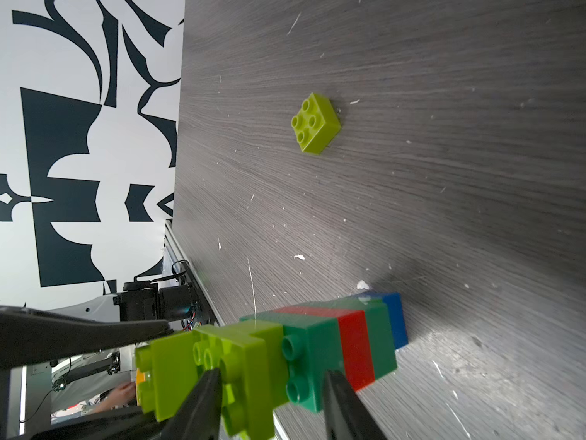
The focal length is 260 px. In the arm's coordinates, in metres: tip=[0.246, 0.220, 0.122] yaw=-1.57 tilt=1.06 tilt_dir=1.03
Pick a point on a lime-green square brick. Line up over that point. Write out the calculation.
Lime-green square brick: at (315, 123)
Going straight down, the gripper lands at: (279, 382)
Error right in the picture ≈ -0.078 m, after correcting for the viewing angle (in raw pixels, the point is right of the landing spot)
Error up in the picture ≈ 0.133 m
Picture right, in the arm's axes = (cos(yaw), sin(yaw)) = (cos(-1.57), sin(-1.57)) = (0.001, -1.000)
Picture up, in the arm's axes = (-sin(yaw), cos(yaw)) = (1.000, 0.001)
Move = error right × picture right + error up × picture up = -0.078 × (0.001, -1.000) + 0.133 × (1.000, 0.001) = (0.133, 0.078) m
Goal = tip + move = (0.246, 0.220) + (0.133, 0.078) = (0.379, 0.298) m
Distance to move = √(0.133² + 0.078²) = 0.154 m
Lined up to begin with (within 0.02 m)? 0.154 ≥ 0.02, so no
